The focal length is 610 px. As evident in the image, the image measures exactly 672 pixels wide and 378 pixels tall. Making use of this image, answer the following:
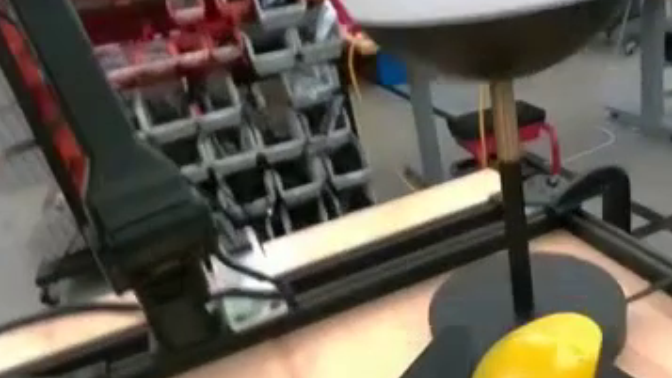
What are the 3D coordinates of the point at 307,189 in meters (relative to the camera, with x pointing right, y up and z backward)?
(-0.090, -0.004, -2.218)

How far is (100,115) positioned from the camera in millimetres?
483

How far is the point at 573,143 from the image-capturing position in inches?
115.35

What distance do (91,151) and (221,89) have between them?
1.655 m

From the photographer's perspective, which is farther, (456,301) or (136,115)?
(136,115)

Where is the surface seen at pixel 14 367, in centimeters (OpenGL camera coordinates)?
(-26.8, -15.3, -54.9)

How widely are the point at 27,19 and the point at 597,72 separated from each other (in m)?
4.018

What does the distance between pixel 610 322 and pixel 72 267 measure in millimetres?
2539

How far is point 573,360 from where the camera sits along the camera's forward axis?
71 mm

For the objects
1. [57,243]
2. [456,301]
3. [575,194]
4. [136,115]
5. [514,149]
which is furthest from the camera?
[57,243]

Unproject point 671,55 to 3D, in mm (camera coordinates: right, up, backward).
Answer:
(1615, 655, -2772)

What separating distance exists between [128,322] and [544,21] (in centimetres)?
47.5

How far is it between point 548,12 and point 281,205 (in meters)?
1.949

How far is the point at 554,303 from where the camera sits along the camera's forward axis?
0.437 m

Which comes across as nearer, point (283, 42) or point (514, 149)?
point (514, 149)

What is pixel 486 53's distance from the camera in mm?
322

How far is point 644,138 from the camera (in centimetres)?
279.8

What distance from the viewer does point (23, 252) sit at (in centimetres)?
304.8

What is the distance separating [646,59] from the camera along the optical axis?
9.072ft

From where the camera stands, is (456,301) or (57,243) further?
(57,243)

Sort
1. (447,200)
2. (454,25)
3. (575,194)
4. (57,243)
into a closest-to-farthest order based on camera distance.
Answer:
(454,25), (575,194), (447,200), (57,243)

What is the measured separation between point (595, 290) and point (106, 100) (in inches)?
15.46

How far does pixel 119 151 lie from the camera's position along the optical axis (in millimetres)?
483
